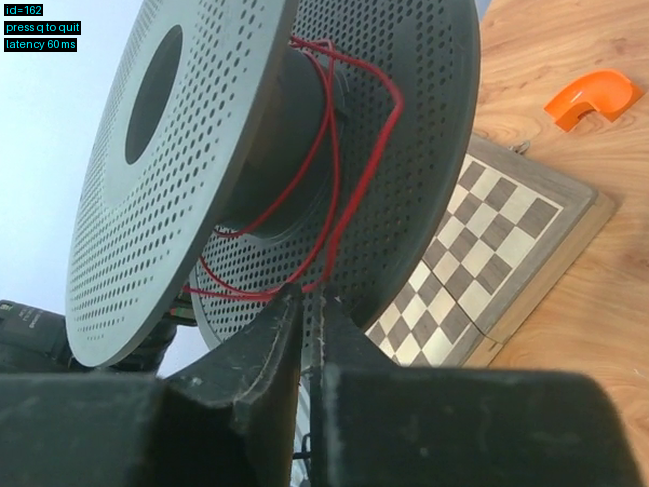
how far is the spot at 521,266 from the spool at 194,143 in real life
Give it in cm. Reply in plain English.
Between the spool at 194,143 and the spot at 521,266, the distance is 33.2 cm.
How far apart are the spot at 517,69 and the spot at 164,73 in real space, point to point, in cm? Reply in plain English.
The spot at 517,69 and the spot at 164,73 sit about 48.6 cm from each other.
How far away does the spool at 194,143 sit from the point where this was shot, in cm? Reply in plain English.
The camera sees the spool at 194,143 at a depth of 11.6 cm.
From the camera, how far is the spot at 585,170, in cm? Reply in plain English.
Measured from the camera, the spot at 585,170 is 39.7 cm away.
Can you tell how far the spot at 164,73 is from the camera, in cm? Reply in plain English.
The depth of the spot at 164,73 is 19.3 cm.
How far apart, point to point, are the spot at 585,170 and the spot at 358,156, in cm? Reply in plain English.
distance from the spot at 585,170 to the spot at 358,156 is roughly 32.0 cm
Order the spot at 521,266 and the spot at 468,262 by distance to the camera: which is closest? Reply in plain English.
Between the spot at 521,266 and the spot at 468,262, the one more in the foreground is the spot at 521,266.
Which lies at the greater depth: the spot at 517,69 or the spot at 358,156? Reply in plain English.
Comparing the spot at 517,69 with the spot at 358,156, the object at greater depth is the spot at 517,69.
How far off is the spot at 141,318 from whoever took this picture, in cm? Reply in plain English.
The spot at 141,318 lies at roughly 11.7 cm from the camera.
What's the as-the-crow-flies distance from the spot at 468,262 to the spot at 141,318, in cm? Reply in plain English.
The spot at 468,262 and the spot at 141,318 sit about 37.2 cm from each other.
